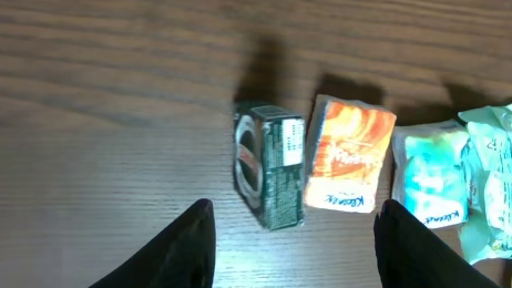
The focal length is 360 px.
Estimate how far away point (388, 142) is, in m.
0.247
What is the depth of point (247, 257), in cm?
26.3
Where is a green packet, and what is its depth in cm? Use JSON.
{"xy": [491, 232], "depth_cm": 24.5}
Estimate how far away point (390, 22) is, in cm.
25.8
